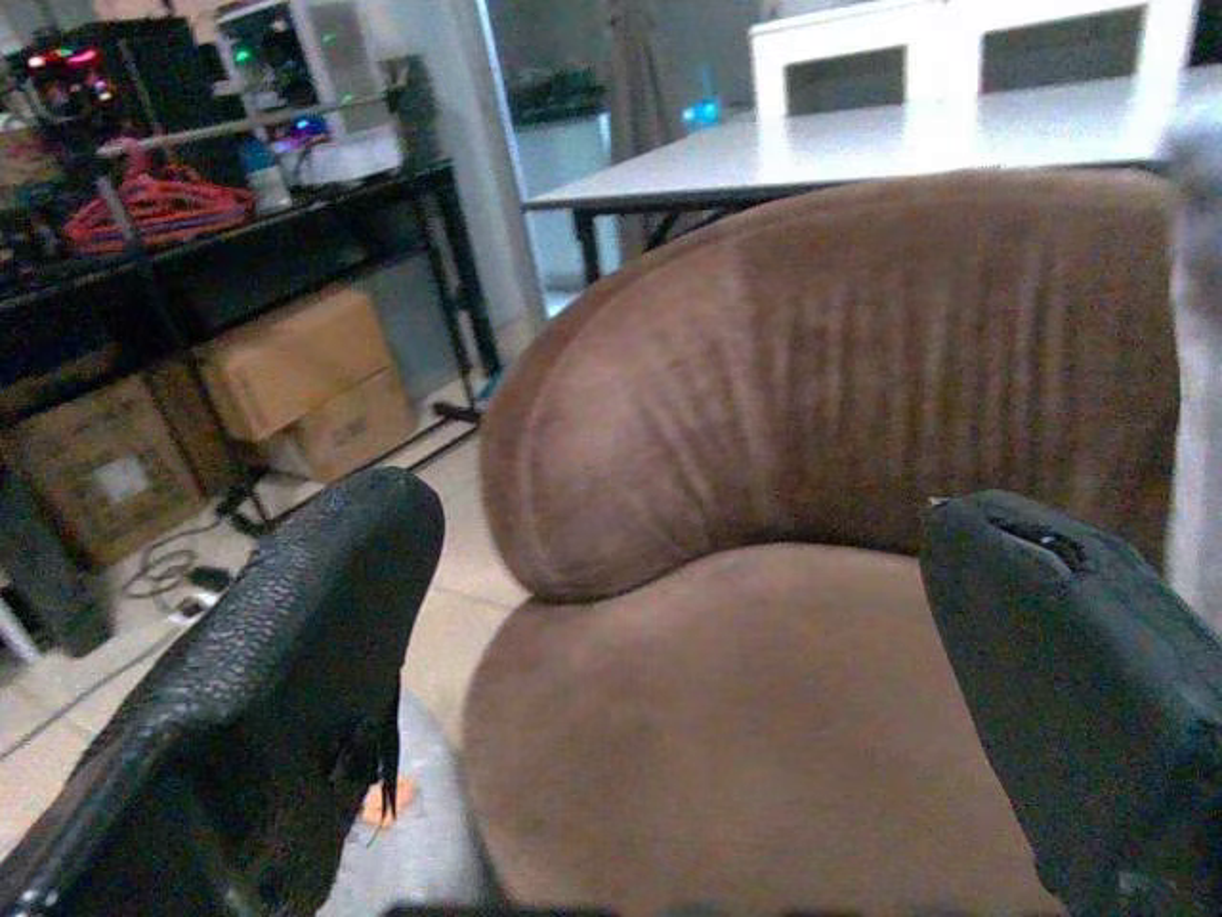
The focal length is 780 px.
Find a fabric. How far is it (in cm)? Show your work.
Location: (833, 358)
Opposite edges: (816, 193), (840, 543)
Span in the image = √((840 - 816)² + (543 - 193)²) = 351 px
Physical span ≈ 38.1 cm
Depth = focal length · physical span / span in the image = 780 · 38.1 / 351 = 84.7 cm
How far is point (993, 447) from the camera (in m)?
0.73
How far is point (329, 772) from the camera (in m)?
0.07
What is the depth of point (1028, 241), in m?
0.71
